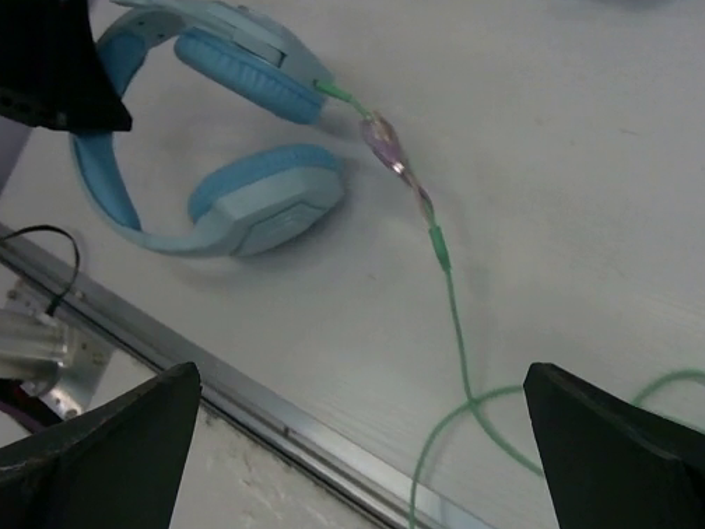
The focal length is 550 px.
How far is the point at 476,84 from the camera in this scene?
42.9 cm

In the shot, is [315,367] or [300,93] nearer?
[300,93]

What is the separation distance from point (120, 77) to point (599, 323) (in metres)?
0.394

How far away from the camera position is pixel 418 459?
1.202 ft

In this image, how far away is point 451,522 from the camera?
0.344 meters

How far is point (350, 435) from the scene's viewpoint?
1.296 feet

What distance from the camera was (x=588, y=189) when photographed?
36.5cm

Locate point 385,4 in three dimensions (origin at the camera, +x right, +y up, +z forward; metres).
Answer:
(0.029, 0.231, 0.498)

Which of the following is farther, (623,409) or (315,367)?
(315,367)

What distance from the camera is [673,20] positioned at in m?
0.370

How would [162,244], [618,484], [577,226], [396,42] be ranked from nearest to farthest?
[618,484]
[577,226]
[162,244]
[396,42]

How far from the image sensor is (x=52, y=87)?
37.1 cm

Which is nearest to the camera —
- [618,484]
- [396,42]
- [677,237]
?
[618,484]

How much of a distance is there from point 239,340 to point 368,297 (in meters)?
0.124

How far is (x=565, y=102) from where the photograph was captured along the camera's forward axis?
1.278 feet

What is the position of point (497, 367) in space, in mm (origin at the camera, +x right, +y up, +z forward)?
(96, -68, 360)

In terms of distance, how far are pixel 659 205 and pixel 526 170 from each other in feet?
0.295

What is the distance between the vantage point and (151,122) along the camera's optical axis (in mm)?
610

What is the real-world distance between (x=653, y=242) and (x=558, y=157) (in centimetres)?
8.7

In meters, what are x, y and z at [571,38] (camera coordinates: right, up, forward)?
(0.160, 0.165, 0.402)

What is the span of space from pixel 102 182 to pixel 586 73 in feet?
1.191

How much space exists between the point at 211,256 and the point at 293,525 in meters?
0.205

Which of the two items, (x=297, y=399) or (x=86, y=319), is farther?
(x=86, y=319)
